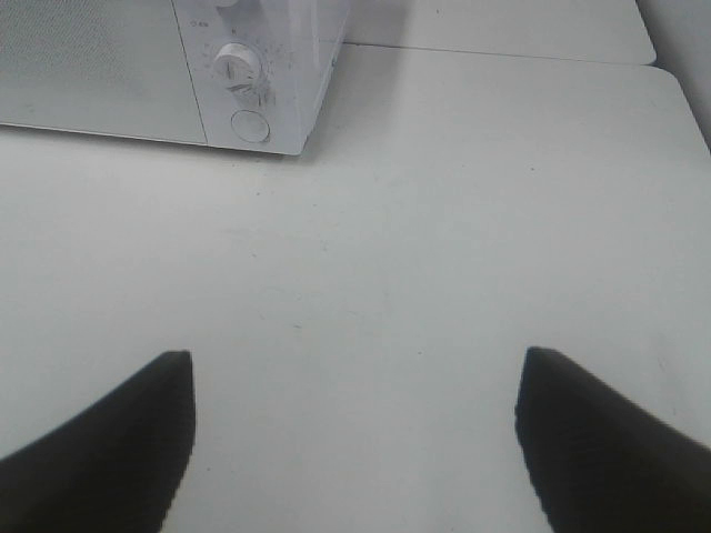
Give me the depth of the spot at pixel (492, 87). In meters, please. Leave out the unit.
0.640
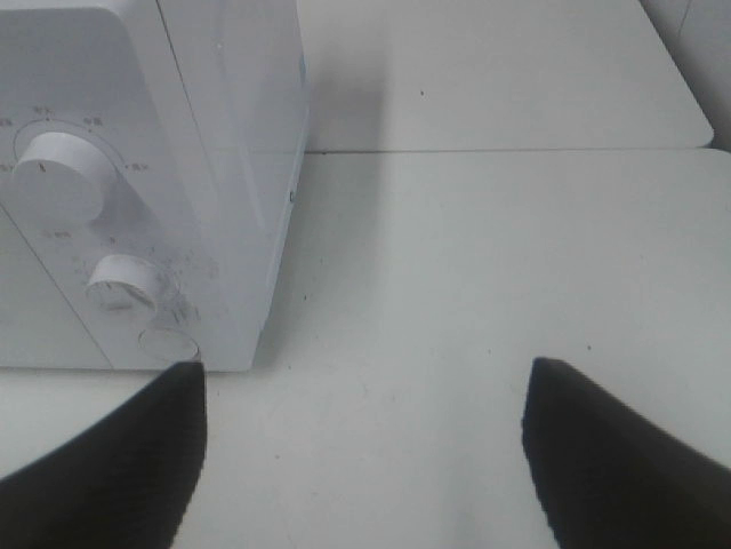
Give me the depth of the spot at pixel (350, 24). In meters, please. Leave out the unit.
0.709
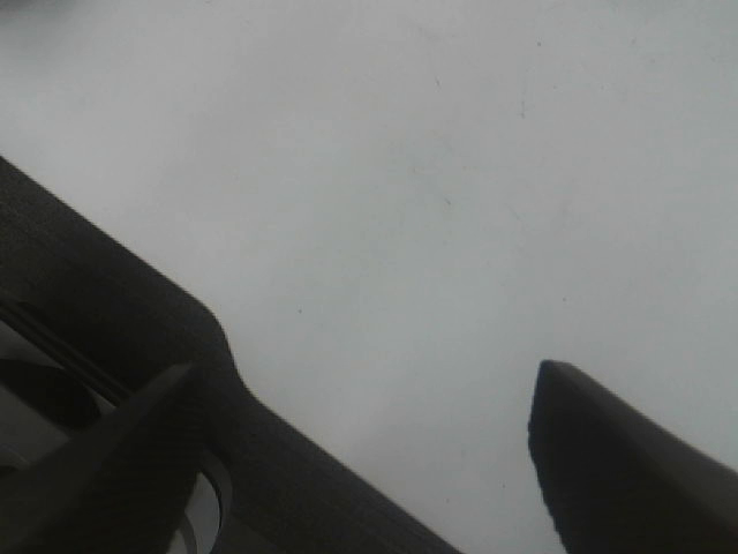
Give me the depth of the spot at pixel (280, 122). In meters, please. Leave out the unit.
0.357
